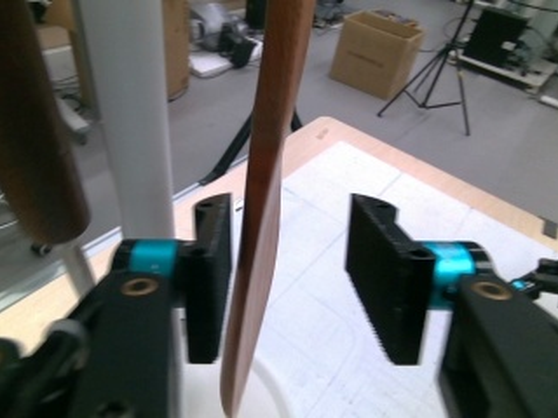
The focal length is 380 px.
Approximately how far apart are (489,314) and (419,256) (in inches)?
0.69

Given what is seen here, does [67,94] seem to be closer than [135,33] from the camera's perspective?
No

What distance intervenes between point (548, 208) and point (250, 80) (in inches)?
65.30

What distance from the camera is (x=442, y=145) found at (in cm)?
201.7

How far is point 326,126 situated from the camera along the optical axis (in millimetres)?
787

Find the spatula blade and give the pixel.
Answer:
(269,175)

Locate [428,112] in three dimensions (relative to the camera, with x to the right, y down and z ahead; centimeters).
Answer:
(87.3, -57.0, 227.4)

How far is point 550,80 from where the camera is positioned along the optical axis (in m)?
2.971

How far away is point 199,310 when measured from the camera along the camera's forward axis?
0.082 m

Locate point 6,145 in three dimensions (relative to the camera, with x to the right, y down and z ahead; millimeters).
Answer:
(-56, -13, 74)

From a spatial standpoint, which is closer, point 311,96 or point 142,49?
point 142,49

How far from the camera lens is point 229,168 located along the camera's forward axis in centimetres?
158.3

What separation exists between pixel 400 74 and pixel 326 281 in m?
2.077

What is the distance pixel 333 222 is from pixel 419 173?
0.799 feet

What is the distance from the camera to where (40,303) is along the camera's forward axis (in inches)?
16.01

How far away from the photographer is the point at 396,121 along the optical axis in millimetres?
2136

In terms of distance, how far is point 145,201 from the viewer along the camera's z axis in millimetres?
125

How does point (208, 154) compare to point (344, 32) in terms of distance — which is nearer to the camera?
point (208, 154)
